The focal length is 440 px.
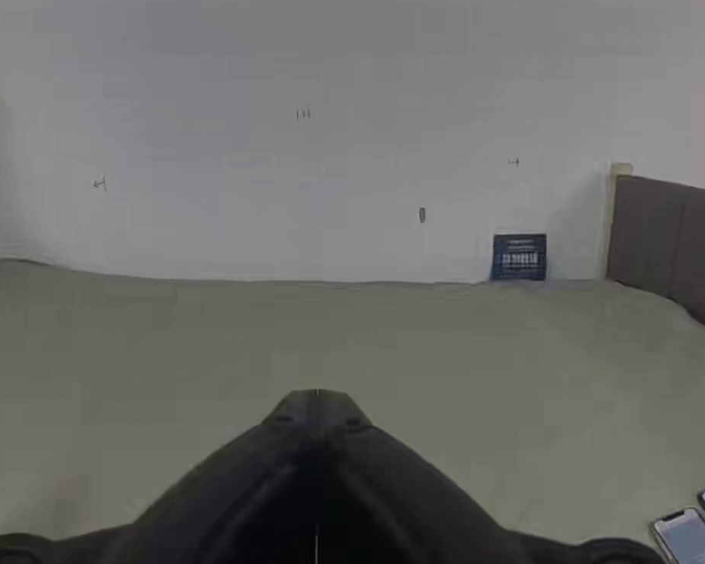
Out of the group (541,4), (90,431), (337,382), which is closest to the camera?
(90,431)

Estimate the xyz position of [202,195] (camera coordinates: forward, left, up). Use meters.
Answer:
(1.186, 0.432, 0.243)

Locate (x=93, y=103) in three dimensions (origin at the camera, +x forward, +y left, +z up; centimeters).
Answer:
(108.9, 79.1, 51.8)

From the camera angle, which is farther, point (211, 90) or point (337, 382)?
point (211, 90)

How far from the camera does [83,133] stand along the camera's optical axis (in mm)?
1116

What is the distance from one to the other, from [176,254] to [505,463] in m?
1.07

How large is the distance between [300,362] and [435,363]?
24.0 cm

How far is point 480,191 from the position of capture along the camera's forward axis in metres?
1.21

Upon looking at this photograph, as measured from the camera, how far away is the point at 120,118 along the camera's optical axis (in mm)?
1107

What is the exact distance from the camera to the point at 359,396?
2.208 ft

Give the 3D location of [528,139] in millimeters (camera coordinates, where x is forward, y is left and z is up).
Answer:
(1160, -521, 399)

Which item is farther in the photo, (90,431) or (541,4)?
(541,4)

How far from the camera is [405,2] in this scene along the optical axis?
1.03 metres

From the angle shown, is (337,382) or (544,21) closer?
(337,382)

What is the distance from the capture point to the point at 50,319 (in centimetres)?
81.7

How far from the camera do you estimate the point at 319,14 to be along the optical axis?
3.400 feet

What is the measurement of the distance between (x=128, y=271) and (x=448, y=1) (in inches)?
49.98

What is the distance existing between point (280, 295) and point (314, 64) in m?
0.63

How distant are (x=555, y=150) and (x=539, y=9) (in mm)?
428

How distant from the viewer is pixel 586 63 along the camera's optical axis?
1.09 meters

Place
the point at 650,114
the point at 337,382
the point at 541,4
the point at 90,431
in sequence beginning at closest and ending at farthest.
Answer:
the point at 90,431, the point at 337,382, the point at 541,4, the point at 650,114

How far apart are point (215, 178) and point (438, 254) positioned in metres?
0.68

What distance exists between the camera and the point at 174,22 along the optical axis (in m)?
1.02
